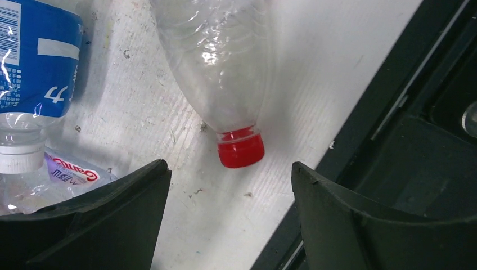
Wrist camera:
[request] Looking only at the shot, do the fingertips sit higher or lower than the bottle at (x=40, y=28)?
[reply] In the shot, the fingertips appear lower than the bottle at (x=40, y=28).
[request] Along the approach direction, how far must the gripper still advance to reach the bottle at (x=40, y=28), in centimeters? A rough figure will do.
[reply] The bottle at (x=40, y=28): 5 cm.
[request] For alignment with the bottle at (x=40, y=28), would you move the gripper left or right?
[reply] Left, no doubt.
